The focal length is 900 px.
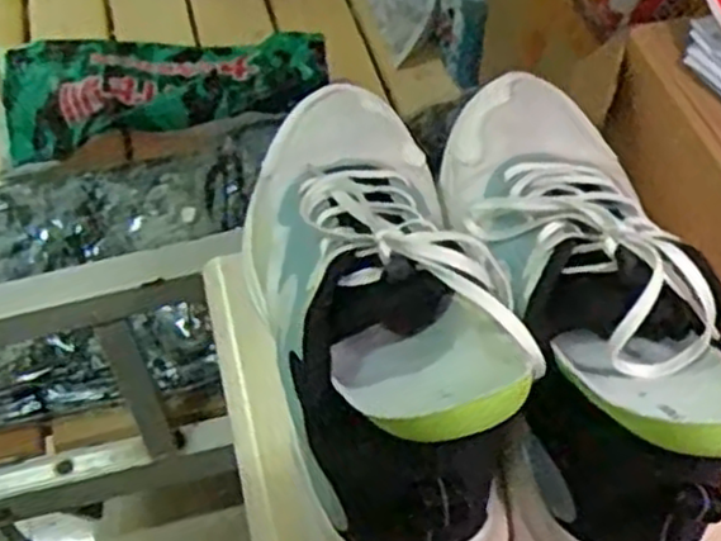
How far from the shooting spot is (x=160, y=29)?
125.1cm

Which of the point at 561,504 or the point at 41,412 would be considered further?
the point at 41,412

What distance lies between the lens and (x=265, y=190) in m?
0.465

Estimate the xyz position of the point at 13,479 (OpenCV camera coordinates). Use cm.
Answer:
(-29.6, 17.8, 77.3)

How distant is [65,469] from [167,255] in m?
0.285

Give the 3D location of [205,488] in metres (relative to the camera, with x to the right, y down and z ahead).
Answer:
(-0.135, 0.190, 0.787)

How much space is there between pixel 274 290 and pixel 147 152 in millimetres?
585

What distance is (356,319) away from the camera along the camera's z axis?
14.43 inches

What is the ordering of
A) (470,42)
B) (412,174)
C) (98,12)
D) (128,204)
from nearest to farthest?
(412,174) < (128,204) < (470,42) < (98,12)

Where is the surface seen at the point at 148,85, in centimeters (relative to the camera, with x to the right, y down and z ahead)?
(-23.4, -20.5, 99.5)

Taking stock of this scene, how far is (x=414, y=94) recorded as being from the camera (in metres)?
1.104

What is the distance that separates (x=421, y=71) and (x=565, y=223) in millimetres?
755

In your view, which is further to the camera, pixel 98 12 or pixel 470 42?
pixel 98 12

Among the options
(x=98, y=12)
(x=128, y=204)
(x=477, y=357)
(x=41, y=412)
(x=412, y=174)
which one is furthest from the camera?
(x=98, y=12)

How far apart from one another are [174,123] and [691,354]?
0.719 metres

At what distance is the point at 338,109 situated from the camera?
1.575 ft

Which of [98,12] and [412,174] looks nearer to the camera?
[412,174]

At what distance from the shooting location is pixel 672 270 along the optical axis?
1.125 ft

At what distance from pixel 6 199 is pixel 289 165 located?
572 millimetres

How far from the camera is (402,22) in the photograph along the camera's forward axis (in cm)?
109.6

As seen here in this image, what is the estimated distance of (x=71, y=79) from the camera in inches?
39.32

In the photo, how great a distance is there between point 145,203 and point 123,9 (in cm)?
43.4

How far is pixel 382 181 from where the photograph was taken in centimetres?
43.9
